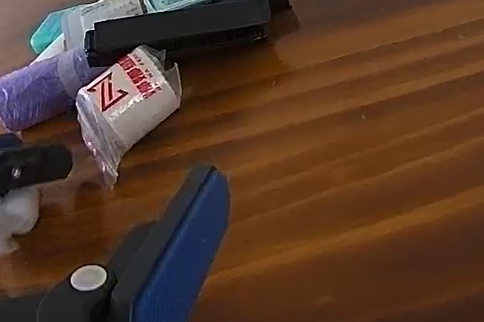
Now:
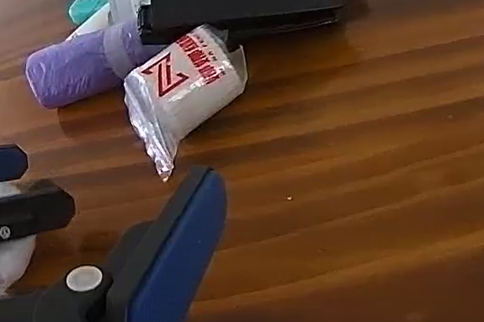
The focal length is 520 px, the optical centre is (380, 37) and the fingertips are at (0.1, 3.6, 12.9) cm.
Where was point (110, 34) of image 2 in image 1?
[64, 60]
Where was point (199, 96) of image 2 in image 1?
[138, 110]
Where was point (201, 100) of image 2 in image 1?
[140, 114]
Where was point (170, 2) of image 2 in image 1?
[112, 26]
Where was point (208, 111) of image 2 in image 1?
[148, 124]
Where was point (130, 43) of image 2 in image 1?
[80, 66]
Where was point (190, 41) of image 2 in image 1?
[129, 61]
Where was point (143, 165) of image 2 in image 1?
[96, 175]
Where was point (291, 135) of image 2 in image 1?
[223, 142]
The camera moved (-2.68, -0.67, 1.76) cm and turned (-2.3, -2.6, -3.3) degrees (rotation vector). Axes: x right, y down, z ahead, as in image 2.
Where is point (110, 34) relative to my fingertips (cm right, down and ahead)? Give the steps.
Match in image 1: (64, 60)
Lens distortion: too large to triangulate
Depth ≈ 25.4 cm
Right of the camera ≈ -14.6 cm
Down from the camera ≈ -0.1 cm
Offset = (right, down, depth) − fingertips = (-14.6, -0.1, 25.4) − (0.1, 3.6, 12.9) = (-14.7, -3.7, 12.5) cm
Is that point where the fingertips would close? no
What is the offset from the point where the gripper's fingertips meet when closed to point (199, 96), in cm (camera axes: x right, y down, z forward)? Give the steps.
Match in image 1: (138, 110)
Lens distortion: too large to triangulate
Depth ≈ 21.4 cm
Right of the camera ≈ -7.8 cm
Down from the camera ≈ 2.5 cm
Offset = (right, down, depth) − fingertips = (-7.8, 2.5, 21.4) − (0.1, 3.6, 12.9) = (-7.9, -1.1, 8.5) cm
Is that point where the fingertips would close? no
